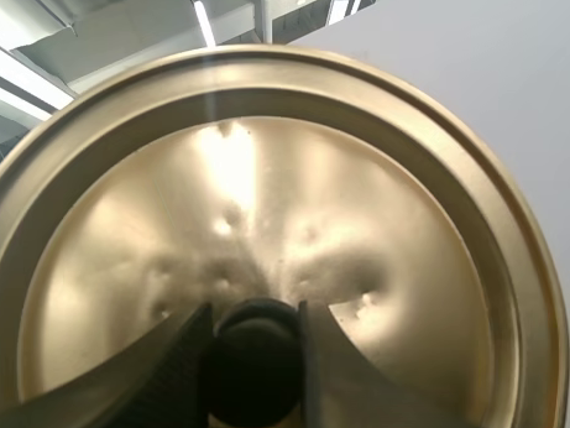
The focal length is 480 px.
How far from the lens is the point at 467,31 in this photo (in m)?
0.311

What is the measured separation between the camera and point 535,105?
30.3cm

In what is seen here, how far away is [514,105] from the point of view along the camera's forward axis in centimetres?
30.4

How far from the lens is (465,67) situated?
1.012 ft

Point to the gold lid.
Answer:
(244, 222)

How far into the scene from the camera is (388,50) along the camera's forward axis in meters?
0.310

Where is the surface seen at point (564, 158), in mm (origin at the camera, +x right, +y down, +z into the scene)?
(178, -35, 297)

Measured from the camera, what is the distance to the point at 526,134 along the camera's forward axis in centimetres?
30.1

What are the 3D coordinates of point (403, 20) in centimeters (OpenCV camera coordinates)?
(7.9, -12.9, 31.4)

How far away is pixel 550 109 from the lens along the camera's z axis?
0.990 ft

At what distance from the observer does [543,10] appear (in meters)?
0.309
